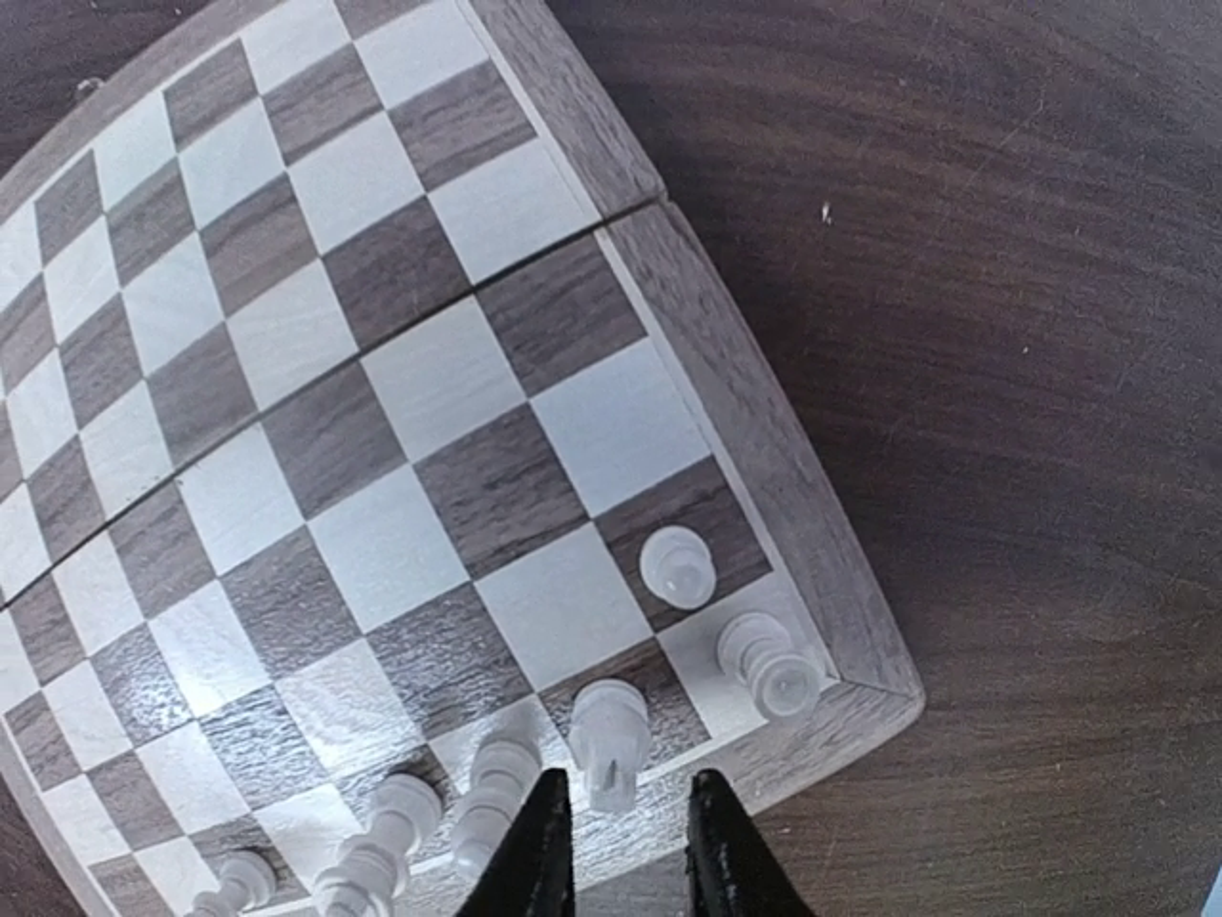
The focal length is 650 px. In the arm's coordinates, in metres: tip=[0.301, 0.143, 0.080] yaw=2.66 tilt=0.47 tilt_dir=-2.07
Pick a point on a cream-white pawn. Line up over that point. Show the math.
Cream-white pawn: at (363, 887)
Going straight down, the gripper lands at: (629, 753)
Error right in the image ≈ -0.050 m
Error up in the image ≈ -0.025 m
Image right, in the arm's axes = (cos(yaw), sin(yaw)) = (cos(2.66), sin(2.66)) = (-0.886, 0.463)
Image up, in the arm's axes = (-sin(yaw), cos(yaw)) = (-0.463, -0.886)
Move = error right × image right + error up × image up = -0.050 × (-0.886, 0.463) + (-0.025) × (-0.463, -0.886) = (0.056, -0.001) m
New position = tip + move = (0.301, 0.143) + (0.056, -0.001) = (0.357, 0.142) m
Length of the move = √(0.056² + (-0.001)²) = 0.056 m
Lined up already (within 0.02 m)? 0.056 ≥ 0.02, so no
